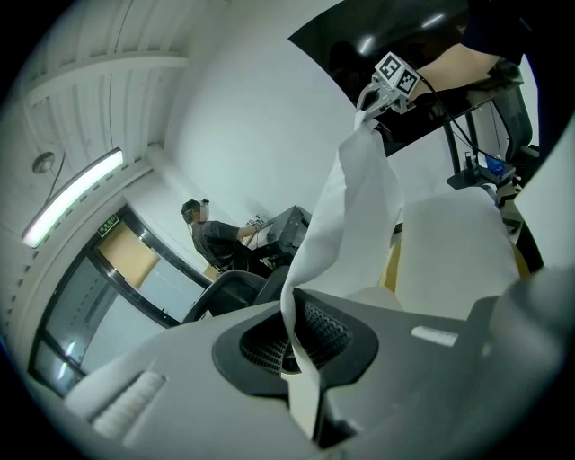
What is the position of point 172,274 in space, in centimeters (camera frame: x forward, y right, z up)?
(163.4, -176.3, -72.9)

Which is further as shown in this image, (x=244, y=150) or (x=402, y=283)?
(x=244, y=150)

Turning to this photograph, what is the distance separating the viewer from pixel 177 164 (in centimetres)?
154.0

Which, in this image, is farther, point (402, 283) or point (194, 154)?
point (194, 154)

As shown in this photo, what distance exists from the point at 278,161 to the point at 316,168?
34.6 cm

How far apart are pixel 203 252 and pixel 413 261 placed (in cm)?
140.4

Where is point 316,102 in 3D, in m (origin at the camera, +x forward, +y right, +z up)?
(0.763, 0.199, 0.890)

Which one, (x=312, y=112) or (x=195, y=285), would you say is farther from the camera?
(x=195, y=285)

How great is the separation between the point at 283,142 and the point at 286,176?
31.2 cm

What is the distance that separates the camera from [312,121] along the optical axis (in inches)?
33.99

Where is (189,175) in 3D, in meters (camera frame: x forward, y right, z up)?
(1.607, -1.414, 0.725)

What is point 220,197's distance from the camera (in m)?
1.698

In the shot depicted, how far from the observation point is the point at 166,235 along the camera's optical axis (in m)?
1.496

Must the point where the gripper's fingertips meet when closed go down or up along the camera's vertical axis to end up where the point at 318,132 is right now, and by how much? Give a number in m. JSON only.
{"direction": "up", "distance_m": 0.773}

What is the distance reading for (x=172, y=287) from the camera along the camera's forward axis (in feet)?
5.133

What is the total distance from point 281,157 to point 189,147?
1.223 m

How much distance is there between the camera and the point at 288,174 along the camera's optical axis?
1.221m

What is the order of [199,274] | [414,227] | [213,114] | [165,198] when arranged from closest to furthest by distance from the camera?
[414,227], [213,114], [165,198], [199,274]

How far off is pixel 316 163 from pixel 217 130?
3.371ft

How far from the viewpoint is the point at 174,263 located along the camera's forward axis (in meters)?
1.699

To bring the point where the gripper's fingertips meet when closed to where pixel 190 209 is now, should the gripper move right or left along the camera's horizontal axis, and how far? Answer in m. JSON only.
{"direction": "left", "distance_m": 0.923}

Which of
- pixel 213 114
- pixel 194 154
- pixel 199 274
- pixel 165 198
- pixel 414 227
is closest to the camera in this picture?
pixel 414 227

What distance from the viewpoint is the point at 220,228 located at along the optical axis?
107.8 centimetres

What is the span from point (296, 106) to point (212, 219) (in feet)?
5.576

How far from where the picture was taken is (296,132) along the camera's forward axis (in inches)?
37.51

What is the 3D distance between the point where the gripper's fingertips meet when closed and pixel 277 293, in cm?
31.5

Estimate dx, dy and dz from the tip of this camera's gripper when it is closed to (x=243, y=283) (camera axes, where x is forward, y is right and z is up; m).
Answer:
(0.307, -0.156, -0.134)
